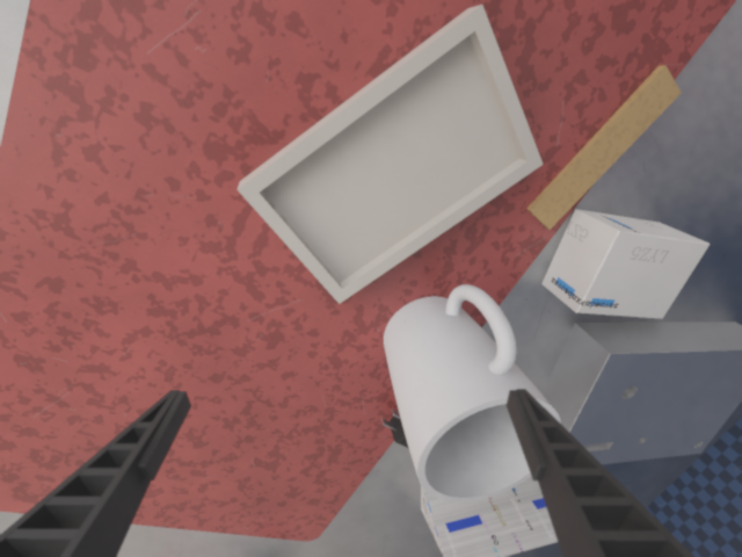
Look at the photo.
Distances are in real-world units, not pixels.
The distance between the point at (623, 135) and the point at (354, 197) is 0.184 m.
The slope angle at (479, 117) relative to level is 0 degrees.
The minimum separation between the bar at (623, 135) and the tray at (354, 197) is 0.027 m.
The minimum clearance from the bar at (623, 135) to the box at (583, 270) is 0.010 m.
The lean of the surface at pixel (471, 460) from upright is 3 degrees.
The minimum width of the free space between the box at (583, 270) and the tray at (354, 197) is 0.061 m.
